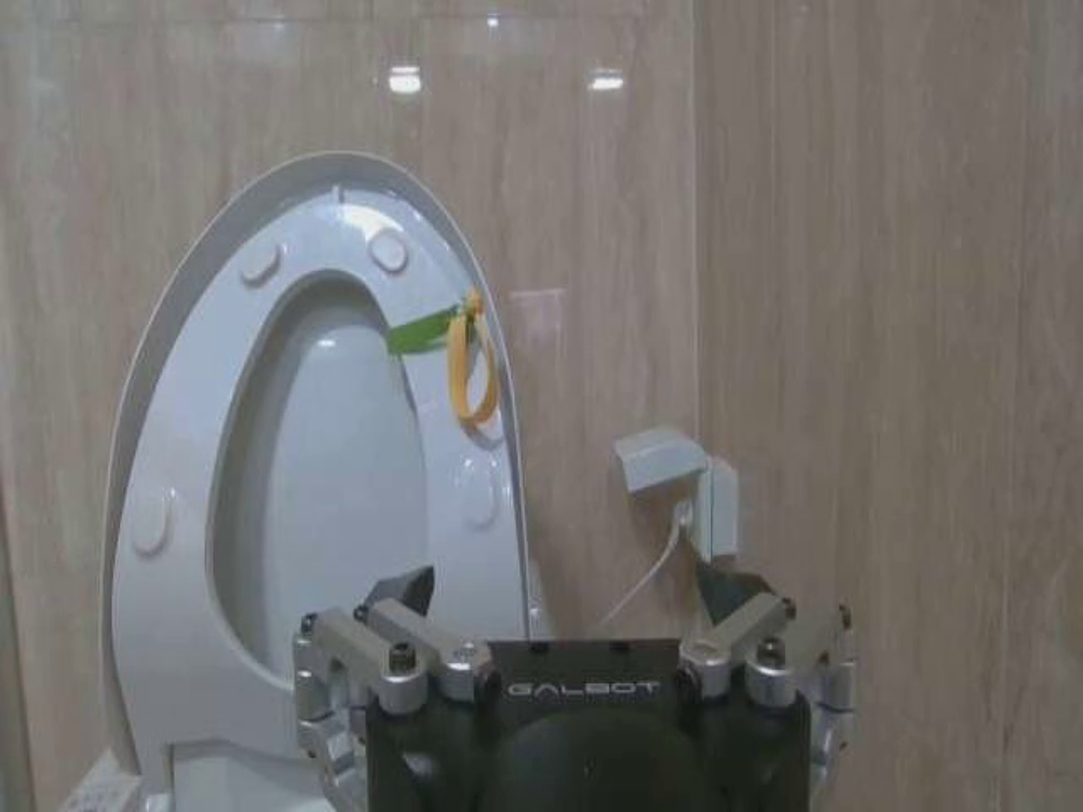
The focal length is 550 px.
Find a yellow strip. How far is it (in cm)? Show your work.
Position in the image: (471, 313)
Endpoints: (449, 359), (495, 356)
Span in the image = √((495 - 449)² + (359 - 356)²) = 46 px
True span ≈ 4.5 cm
Depth = focal length × true span / span in the image = 550 × 4.5 / 46 = 53.8 cm
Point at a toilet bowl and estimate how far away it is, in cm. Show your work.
Position in the image: (295, 466)
Endpoints: (107, 510), (518, 455)
Span in the image = √((518 - 107)² + (510 - 455)²) = 415 px
True span ≈ 40.1 cm
Depth = focal length × true span / span in the image = 550 × 40.1 / 415 = 53.1 cm
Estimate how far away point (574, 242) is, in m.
0.851
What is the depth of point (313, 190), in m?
0.604
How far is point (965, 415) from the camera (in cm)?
35.2
